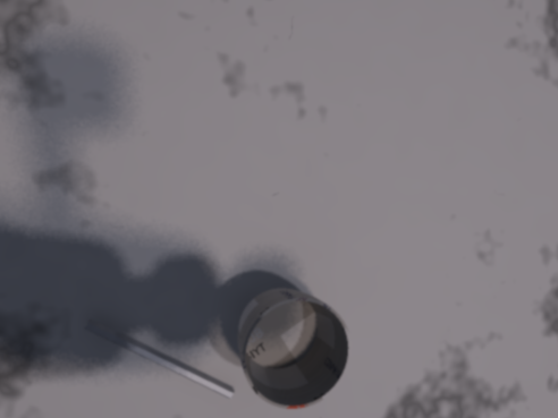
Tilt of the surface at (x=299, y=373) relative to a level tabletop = 83°
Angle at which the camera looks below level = 78°
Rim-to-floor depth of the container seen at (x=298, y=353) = 3cm
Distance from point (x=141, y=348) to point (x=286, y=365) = 7cm
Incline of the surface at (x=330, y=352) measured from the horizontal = 86°
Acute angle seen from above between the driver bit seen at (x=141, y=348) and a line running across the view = 31°
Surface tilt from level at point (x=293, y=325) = 0°
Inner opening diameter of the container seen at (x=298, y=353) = 4cm
